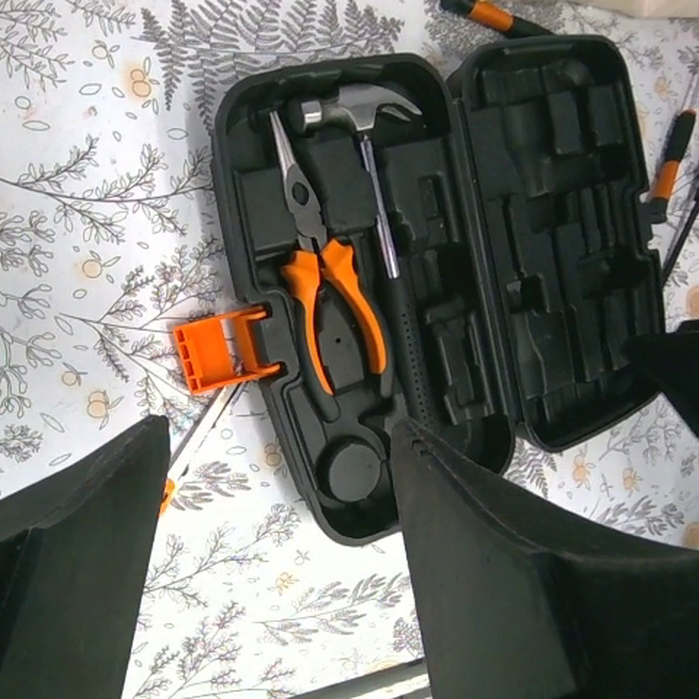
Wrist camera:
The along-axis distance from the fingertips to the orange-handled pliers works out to fifteen centimetres.
